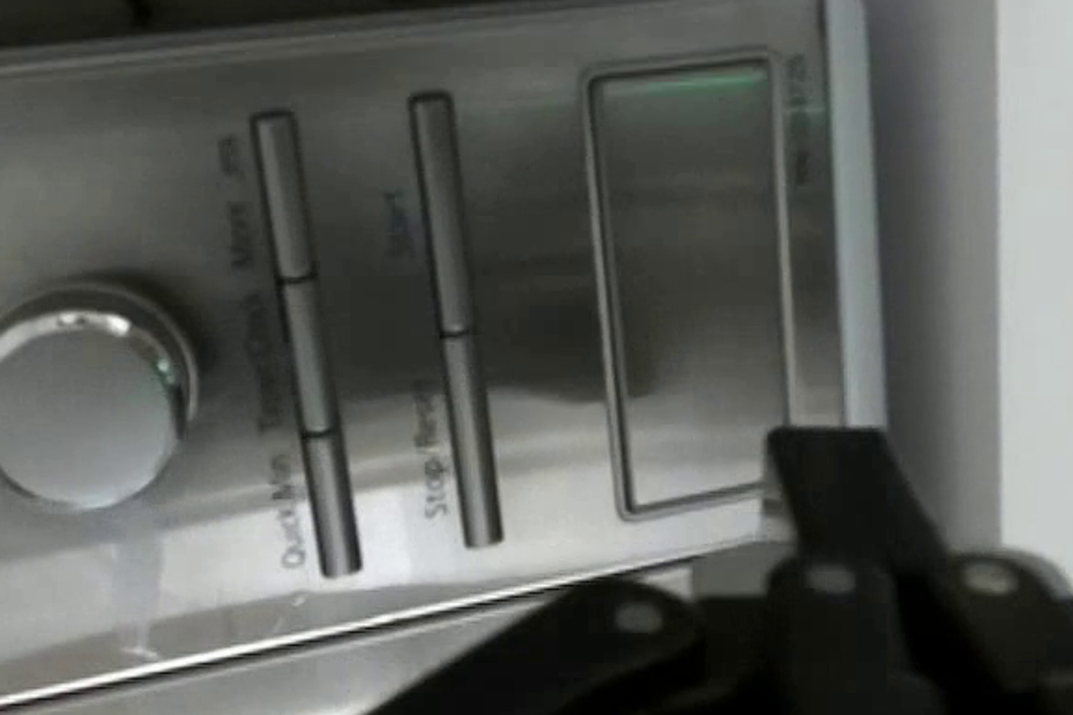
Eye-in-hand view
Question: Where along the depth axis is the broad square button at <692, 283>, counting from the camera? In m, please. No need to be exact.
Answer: 0.21 m

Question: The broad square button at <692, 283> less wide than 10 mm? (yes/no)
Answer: no

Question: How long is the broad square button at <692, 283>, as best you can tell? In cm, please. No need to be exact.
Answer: 7 cm

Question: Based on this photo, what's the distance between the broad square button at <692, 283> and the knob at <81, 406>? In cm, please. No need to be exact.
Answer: 9 cm

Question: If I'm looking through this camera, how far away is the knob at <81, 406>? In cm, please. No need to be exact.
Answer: 17 cm

